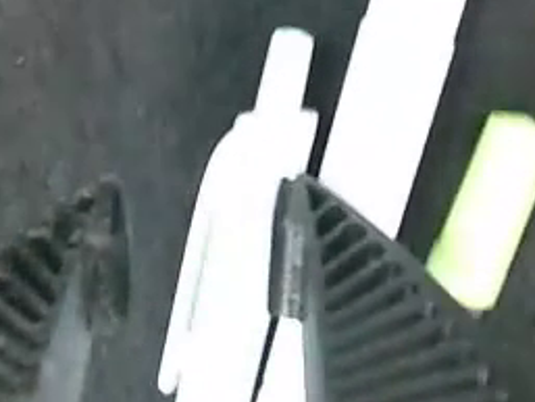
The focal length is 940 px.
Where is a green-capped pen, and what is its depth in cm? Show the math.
Pixel: (494, 198)
Edge pixels: (456, 195), (527, 224)
Span in the image = √((527 − 456)² + (224 − 195)²) = 77 px
True span ≈ 1.0 cm
Depth = focal length × true span / span in the image = 940 × 1.0 / 77 = 12.2 cm
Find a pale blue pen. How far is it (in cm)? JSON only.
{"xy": [240, 198], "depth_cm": 12.6}
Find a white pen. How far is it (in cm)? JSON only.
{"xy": [396, 40], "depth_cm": 12.4}
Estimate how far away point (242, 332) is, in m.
0.130
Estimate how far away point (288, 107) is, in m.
0.130
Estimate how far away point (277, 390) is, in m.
0.133
